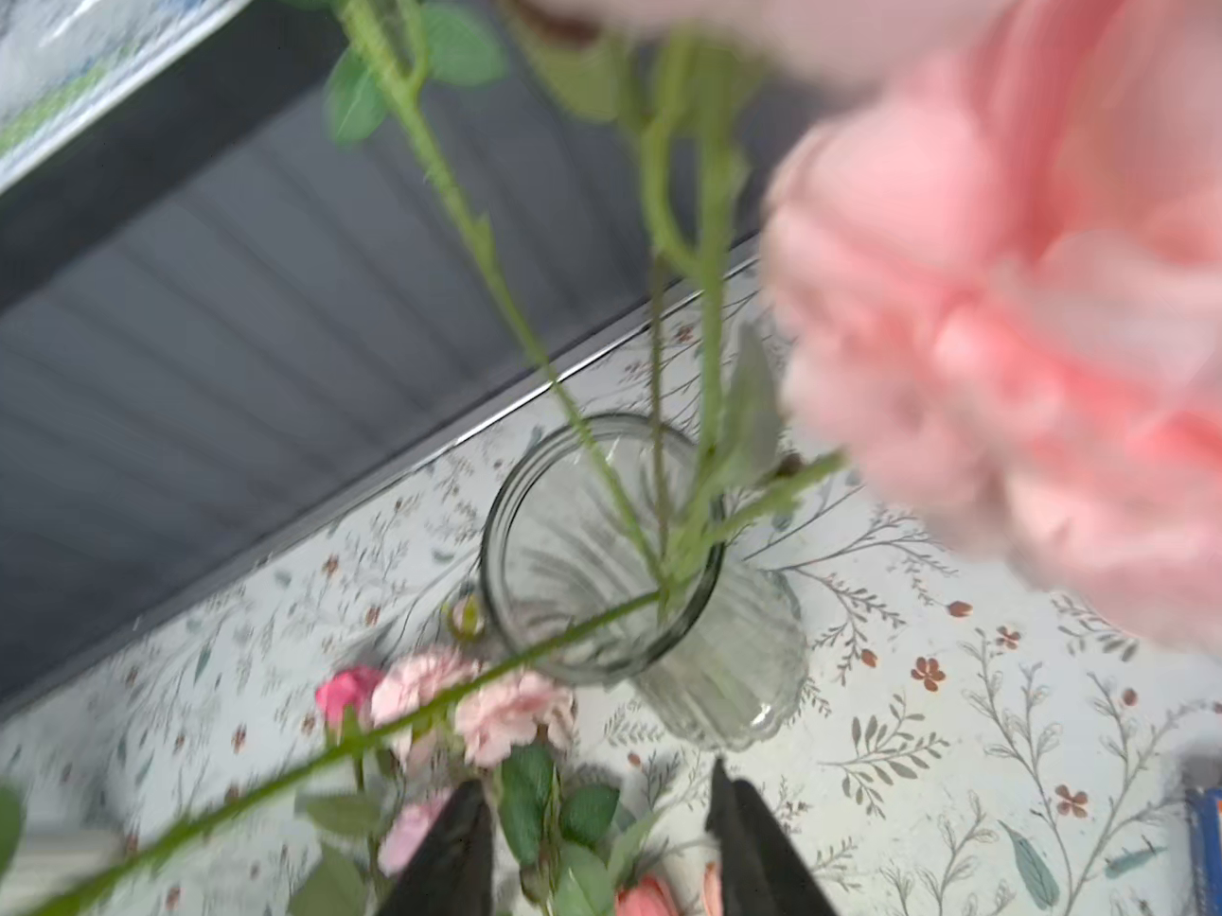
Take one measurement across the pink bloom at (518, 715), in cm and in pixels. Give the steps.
Actual size ≈ 7.5 cm
Edge pixels: (458, 730), (573, 702)
Apparent size = sqrt((573 - 458)^2 + (730 - 702)^2) = 118 px
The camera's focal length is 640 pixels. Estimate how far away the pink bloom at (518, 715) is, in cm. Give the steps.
Depth = focal length * actual size / apparent size = 640 * 7.5 / 118 = 40.7 cm
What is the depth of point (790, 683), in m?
0.347
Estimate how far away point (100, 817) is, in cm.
56.4
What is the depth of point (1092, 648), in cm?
33.7
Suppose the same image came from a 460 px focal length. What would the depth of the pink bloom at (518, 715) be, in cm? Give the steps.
Depth = focal length * actual size / apparent size = 460 * 7.5 / 118 = 29.2 cm
